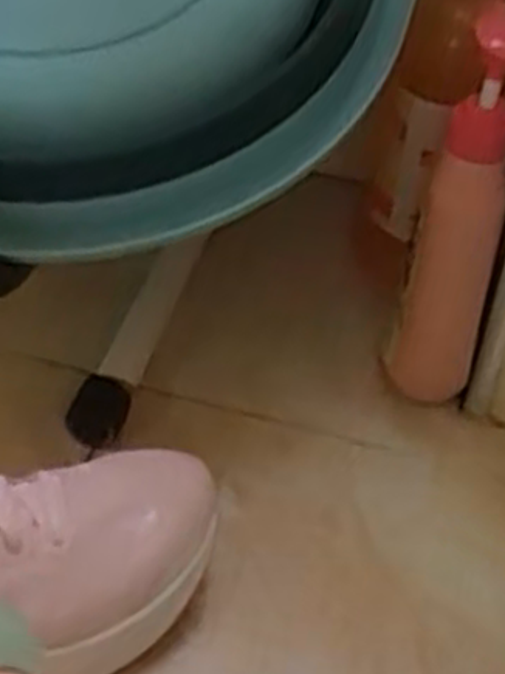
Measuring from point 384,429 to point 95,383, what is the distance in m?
0.175

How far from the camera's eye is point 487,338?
67.1 cm

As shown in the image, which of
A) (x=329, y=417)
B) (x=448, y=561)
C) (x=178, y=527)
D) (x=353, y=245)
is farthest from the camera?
(x=353, y=245)

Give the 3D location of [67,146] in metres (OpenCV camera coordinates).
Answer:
(-0.088, -0.090, 0.556)

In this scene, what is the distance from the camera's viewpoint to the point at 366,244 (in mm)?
779

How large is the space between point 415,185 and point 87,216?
265mm

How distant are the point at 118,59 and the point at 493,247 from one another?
22.5 cm

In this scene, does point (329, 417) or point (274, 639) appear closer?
point (274, 639)

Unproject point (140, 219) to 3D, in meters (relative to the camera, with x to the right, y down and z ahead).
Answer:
(-0.055, -0.057, 0.566)

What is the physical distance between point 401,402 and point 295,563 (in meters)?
0.143

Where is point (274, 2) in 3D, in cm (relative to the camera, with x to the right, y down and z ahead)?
(1.1, -17.1, 61.0)

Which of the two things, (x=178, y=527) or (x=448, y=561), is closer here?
(x=178, y=527)

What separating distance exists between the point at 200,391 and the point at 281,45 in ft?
0.701

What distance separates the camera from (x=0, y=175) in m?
0.551

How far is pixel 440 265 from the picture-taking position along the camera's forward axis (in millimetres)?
652

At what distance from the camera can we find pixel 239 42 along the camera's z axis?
595mm

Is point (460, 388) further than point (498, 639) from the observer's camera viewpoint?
Yes

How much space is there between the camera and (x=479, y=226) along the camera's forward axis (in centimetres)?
63.1

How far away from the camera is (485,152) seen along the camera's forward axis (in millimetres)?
646

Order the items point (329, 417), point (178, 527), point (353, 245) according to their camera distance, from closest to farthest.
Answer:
point (178, 527), point (329, 417), point (353, 245)

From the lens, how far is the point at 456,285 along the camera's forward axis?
0.656m

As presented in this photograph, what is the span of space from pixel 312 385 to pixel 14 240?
8.80 inches

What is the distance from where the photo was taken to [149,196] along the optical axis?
0.565 m
